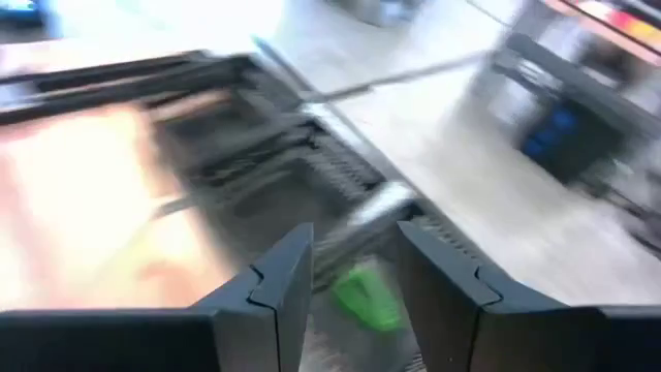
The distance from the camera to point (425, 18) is 12.2 ft.
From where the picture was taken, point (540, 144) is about 8.0 ft away.
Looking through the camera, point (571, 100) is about 7.3 ft away.
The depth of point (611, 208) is 7.8 ft.
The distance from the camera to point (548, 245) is 6.3 ft.
